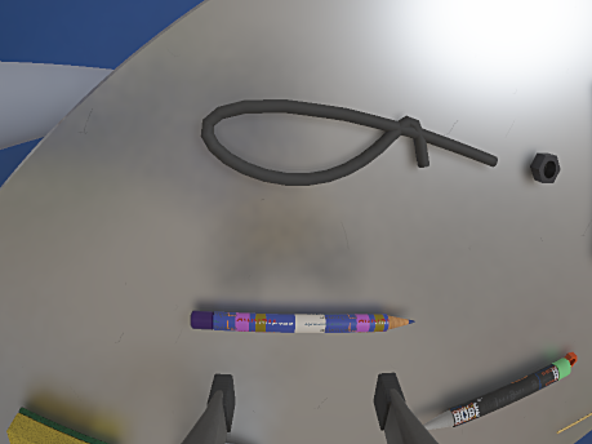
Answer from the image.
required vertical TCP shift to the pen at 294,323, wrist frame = 1.3 centimetres up
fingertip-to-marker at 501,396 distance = 17.9 centimetres
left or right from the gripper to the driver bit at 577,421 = right
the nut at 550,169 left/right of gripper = right
